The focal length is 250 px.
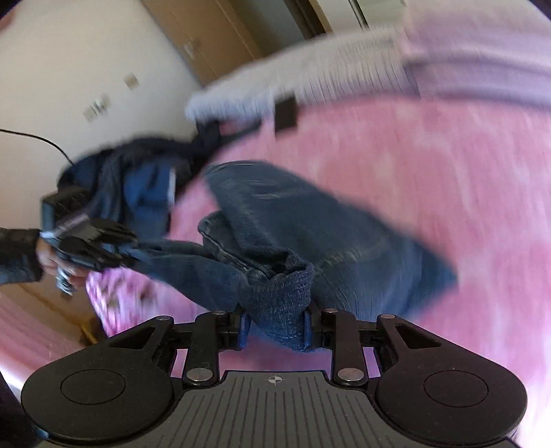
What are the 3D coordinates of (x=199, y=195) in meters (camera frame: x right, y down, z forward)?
(-0.195, -0.106, 0.666)

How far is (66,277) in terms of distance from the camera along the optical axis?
0.295 metres

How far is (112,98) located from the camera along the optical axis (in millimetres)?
1460

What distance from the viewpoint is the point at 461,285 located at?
0.220 meters

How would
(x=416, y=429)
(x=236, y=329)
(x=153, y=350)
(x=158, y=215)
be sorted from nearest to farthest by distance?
1. (x=416, y=429)
2. (x=153, y=350)
3. (x=236, y=329)
4. (x=158, y=215)

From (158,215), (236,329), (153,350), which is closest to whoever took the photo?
(153,350)

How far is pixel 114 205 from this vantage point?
2.020ft

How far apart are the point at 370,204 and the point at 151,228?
1.737 feet

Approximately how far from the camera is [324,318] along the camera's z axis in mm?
97

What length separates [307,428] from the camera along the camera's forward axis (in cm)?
4.0

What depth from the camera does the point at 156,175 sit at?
657 mm

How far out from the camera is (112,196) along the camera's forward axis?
2.002 ft

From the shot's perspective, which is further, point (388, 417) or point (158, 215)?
point (158, 215)

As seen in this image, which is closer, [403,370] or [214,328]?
[403,370]

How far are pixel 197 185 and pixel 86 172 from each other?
35.7 centimetres

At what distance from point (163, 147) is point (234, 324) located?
29.58 inches

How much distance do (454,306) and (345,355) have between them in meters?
0.222

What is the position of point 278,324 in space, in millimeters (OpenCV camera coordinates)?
(2, 40, 111)

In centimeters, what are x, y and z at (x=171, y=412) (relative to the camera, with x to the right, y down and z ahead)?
(-2.2, 3.8, 4.3)

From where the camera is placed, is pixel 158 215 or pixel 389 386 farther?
pixel 158 215

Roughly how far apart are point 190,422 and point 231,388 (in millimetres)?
14

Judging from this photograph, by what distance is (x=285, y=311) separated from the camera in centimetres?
11.0
